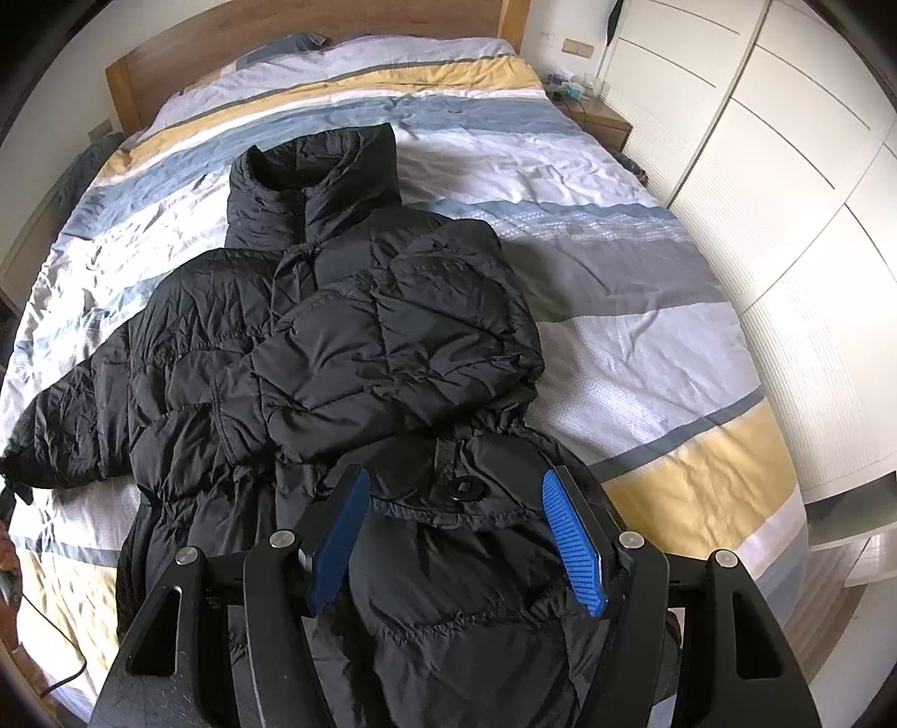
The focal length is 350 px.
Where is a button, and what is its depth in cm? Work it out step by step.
Pixel: (465, 489)
Endpoints: (449, 493), (483, 484)
Apparent size = √((483 − 449)² + (493 − 484)²) = 35 px
Physical size ≈ 2.8 cm
Distance from the camera = focal length × physical size ÷ apparent size = 350 × 2.8 ÷ 35 = 28.0 cm
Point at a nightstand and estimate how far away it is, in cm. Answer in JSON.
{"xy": [596, 117], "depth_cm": 107.6}
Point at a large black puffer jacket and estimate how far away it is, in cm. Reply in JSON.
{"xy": [365, 330], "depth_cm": 29.9}
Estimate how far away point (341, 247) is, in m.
0.388
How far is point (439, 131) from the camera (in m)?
0.637
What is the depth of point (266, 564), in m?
0.061
